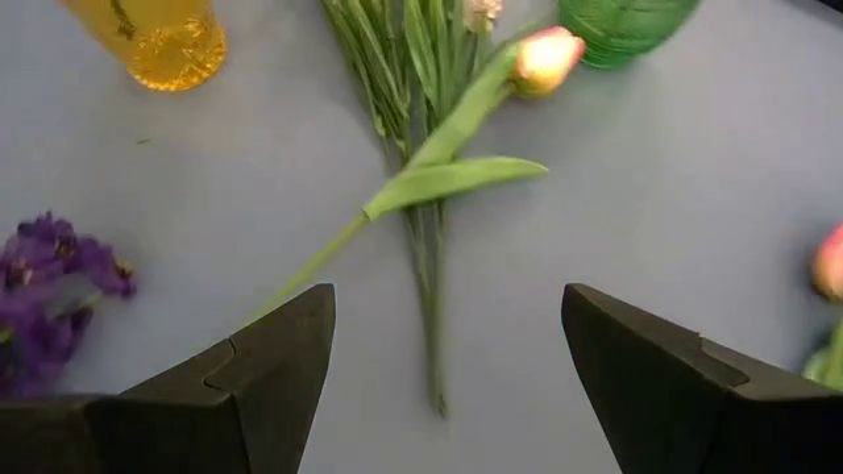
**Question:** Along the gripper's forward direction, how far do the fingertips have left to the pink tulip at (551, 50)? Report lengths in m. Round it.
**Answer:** ~0.16 metres.

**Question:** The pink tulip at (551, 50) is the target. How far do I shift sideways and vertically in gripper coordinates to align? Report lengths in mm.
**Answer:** Right by 62 millimetres; up by 68 millimetres.

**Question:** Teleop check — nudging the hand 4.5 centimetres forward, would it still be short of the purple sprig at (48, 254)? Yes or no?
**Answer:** Yes.

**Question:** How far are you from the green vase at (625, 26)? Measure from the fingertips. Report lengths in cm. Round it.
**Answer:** ~20 centimetres.

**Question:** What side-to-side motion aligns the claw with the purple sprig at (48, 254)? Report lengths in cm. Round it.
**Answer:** Left by 17 centimetres.

